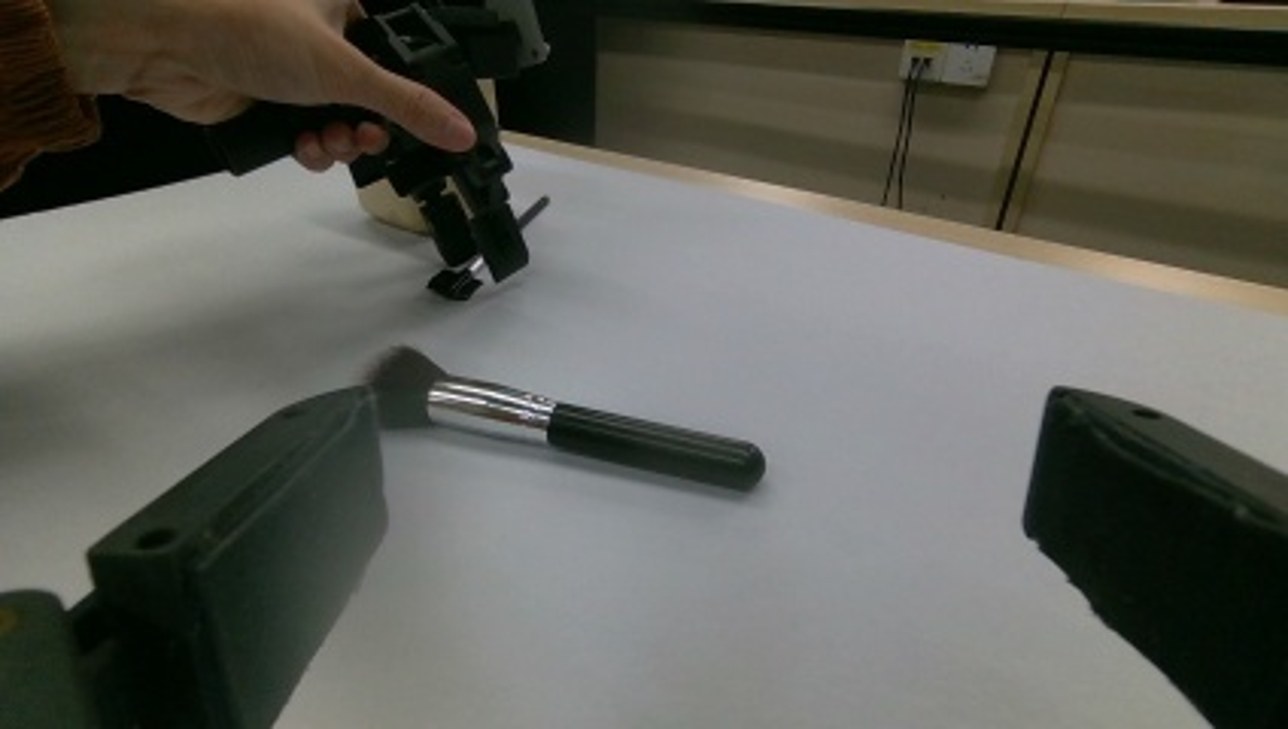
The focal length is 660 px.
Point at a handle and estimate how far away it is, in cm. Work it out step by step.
Pixel: (712, 460)
Endpoints: (551, 424), (759, 470)
Size in the image = sqrt((759 - 551)**2 + (470 - 424)**2) = 213 px
True size ~ 7.8 cm
Depth = focal length * true size / size in the image = 660 * 7.8 / 213 = 24.2 cm
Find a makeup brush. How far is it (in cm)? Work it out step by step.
Pixel: (426, 396)
Endpoints: (367, 381), (762, 453)
Size in the image = sqrt((762 - 367)**2 + (453 - 381)**2) = 402 px
True size ~ 15.5 cm
Depth = focal length * true size / size in the image = 660 * 15.5 / 402 = 25.4 cm
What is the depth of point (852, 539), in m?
0.22
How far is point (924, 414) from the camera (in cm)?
27.2
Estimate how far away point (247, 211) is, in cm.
48.2
